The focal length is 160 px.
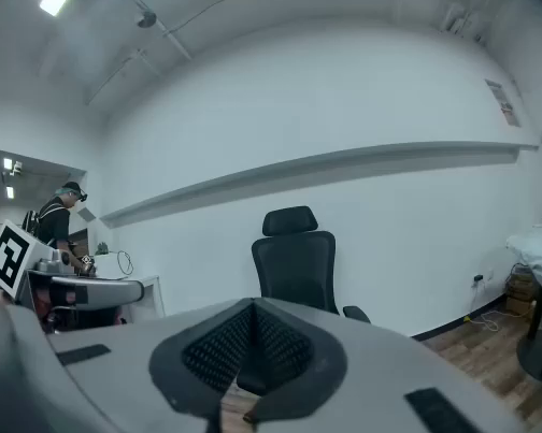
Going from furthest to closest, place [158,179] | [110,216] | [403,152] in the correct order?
[110,216] > [158,179] > [403,152]

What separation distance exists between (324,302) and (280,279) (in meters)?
0.293

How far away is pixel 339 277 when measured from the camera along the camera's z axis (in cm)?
98.3

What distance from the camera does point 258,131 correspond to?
3.258 ft

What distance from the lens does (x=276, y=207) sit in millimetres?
1085

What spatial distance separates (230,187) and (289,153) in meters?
0.493

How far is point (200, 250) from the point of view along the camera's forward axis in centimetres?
118.0

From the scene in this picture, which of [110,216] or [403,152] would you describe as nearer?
[403,152]

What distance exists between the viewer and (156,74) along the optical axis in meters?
1.207

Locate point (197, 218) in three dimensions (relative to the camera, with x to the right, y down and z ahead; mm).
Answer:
(-577, 19, 1199)

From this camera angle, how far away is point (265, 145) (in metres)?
0.979

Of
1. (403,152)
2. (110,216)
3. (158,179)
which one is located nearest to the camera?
(403,152)

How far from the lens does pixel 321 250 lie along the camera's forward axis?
92.9 centimetres

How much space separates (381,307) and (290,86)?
1646mm

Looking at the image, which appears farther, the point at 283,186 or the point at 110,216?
the point at 110,216

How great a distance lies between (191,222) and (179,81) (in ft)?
4.728

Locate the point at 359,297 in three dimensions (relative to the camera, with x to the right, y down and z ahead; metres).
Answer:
(0.588, 0.528, 0.948)

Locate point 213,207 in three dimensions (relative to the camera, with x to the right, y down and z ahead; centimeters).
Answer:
(-43.3, -6.4, 117.4)

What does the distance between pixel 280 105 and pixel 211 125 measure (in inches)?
20.71

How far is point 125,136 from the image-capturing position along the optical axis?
1.301 metres

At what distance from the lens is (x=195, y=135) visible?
109.6 cm

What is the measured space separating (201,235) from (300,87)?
1.314 m
